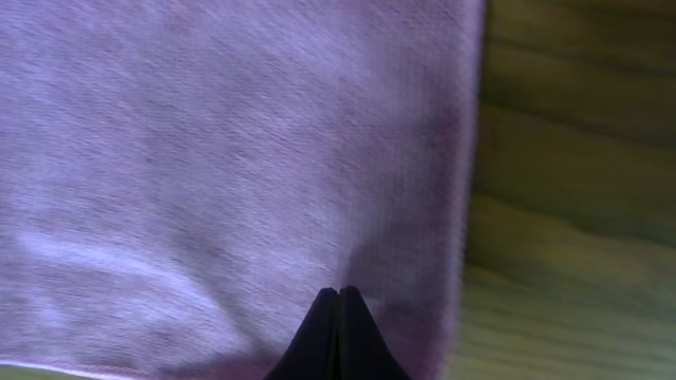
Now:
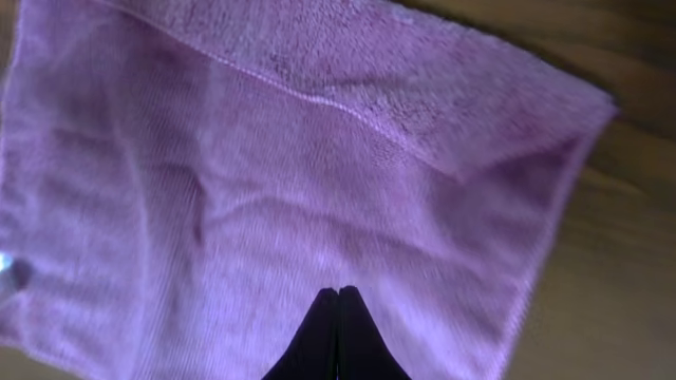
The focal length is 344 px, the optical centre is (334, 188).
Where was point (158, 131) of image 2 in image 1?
out of view
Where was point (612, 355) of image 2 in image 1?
out of view
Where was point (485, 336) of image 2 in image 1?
out of view
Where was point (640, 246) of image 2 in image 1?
[511, 345]
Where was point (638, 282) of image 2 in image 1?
out of view
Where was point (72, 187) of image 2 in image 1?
out of view
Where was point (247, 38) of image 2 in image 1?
out of view
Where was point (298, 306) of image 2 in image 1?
out of view
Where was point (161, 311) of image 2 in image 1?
out of view
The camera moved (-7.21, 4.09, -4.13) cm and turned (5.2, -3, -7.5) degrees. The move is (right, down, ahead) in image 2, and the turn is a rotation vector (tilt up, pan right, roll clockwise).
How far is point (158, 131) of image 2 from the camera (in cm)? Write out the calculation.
In image 1: out of view, so can't triangulate
Depth by eye ~ 18.5 cm
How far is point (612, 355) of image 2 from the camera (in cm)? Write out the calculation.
In image 1: out of view, so can't triangulate
Depth by eye ~ 14.3 cm
